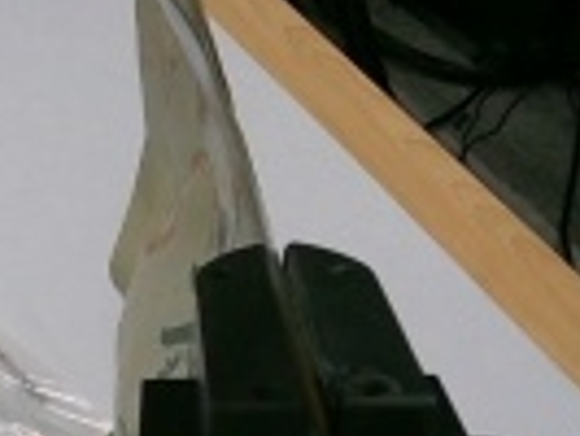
Using depth, how far is the surface at (490,98) from the surface at (255,19)? Use millimeters. Answer: 1234
Estimate the camera's range to the surface at (403,420). Use millimeters. Answer: 78
how far away is the surface at (433,71) from the camera in this shot
Use millimeters. Answer: 1784
How far is the surface at (490,98) from where the picture was taken? Use millimeters. Answer: 1796
